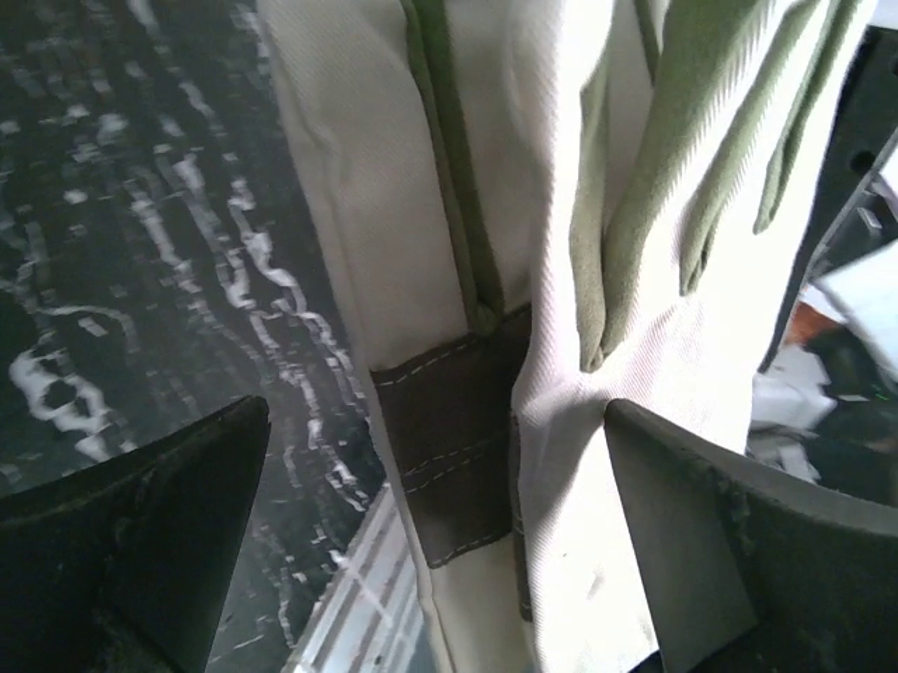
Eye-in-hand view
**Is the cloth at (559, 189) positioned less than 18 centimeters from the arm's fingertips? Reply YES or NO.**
YES.

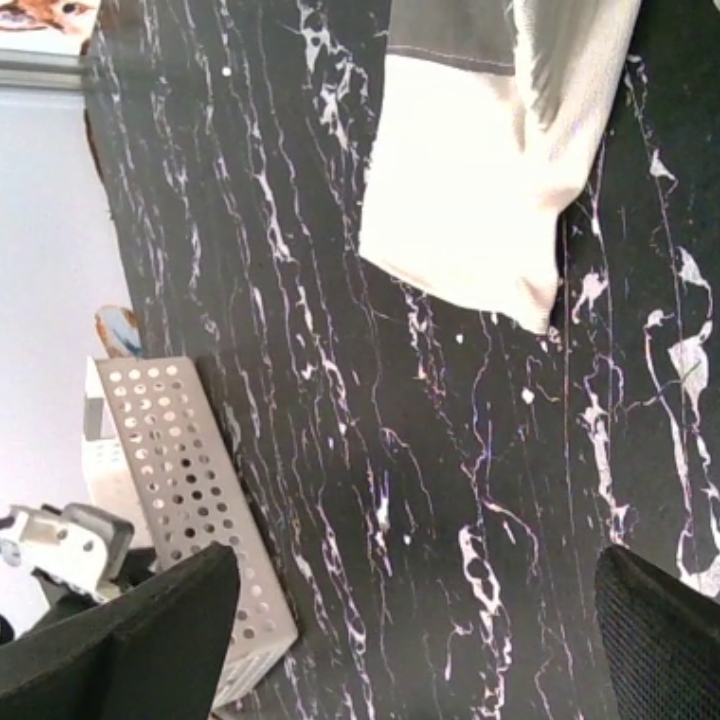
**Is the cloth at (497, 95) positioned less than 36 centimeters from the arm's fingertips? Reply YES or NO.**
YES.

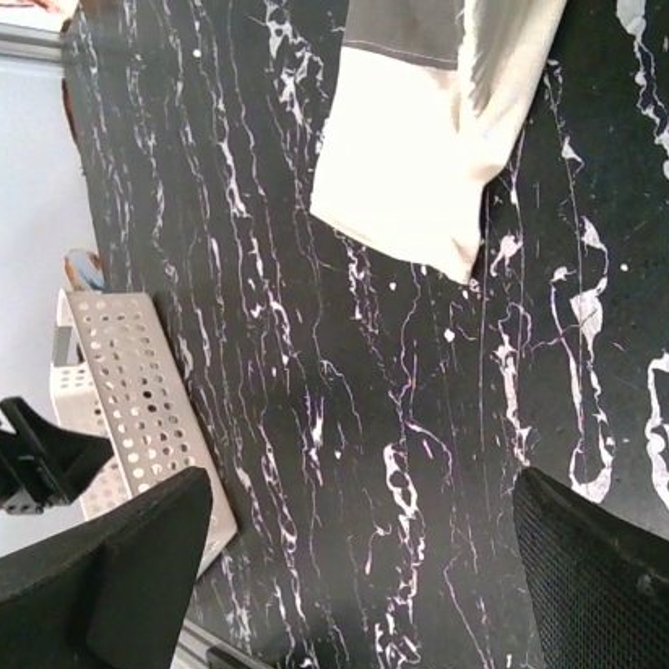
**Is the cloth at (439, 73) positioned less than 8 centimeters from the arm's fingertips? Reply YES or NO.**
NO.

